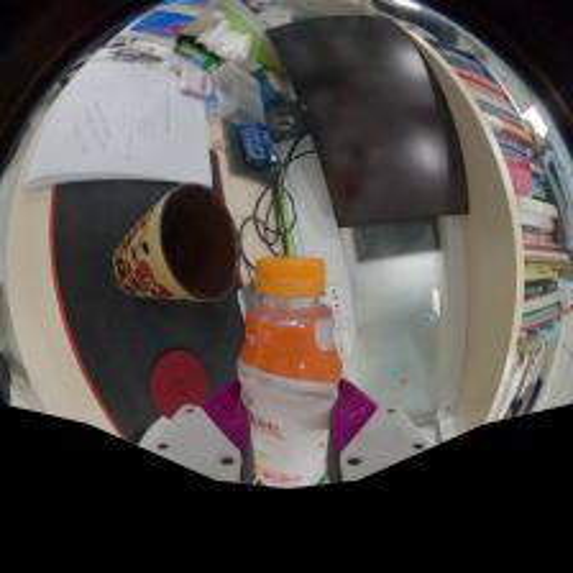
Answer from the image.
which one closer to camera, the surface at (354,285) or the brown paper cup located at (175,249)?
The brown paper cup located at (175,249).
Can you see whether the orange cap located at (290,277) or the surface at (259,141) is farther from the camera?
The surface at (259,141).
